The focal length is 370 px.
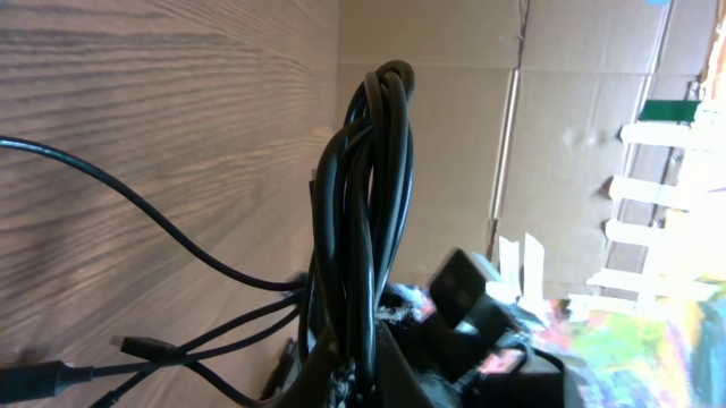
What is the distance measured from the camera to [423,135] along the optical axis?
0.945 metres

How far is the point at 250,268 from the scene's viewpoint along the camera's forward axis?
1.551ft

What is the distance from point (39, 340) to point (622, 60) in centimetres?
109.7

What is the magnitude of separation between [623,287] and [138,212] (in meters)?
1.178

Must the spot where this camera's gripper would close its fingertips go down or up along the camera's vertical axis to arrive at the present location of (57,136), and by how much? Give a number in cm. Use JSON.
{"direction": "up", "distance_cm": 7.1}

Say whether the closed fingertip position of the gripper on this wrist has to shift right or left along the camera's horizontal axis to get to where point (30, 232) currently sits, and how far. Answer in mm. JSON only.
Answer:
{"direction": "left", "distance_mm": 170}

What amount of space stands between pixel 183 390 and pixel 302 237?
15.53 inches

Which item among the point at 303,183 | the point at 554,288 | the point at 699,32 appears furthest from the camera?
the point at 554,288

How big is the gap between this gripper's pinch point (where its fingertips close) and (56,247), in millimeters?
200

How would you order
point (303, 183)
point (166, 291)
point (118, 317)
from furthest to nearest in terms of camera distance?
point (303, 183) → point (166, 291) → point (118, 317)

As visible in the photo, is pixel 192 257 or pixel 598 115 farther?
pixel 598 115

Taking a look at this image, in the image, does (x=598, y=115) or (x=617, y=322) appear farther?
(x=617, y=322)

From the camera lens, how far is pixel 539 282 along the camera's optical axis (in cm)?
103.8

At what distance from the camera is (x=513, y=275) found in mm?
1032

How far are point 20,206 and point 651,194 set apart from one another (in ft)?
3.841

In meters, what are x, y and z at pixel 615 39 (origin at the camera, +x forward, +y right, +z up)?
(0.842, 0.579, 0.382)

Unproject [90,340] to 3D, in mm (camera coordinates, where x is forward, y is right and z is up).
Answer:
(228, -172, -85)

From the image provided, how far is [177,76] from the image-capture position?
0.975 ft

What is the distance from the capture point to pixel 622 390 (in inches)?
44.06

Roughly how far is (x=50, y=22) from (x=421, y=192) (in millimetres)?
857

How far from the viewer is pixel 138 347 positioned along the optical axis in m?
0.265

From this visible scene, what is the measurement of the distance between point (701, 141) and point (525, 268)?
50.9cm

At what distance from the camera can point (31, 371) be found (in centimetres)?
18.7

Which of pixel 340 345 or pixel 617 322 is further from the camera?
pixel 617 322

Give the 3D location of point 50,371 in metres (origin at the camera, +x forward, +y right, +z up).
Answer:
(0.193, -0.166, -0.088)

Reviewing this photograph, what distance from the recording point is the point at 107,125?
0.753 ft

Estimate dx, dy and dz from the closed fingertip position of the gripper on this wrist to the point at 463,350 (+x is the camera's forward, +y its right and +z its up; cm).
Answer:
(12.9, 6.1, -5.5)
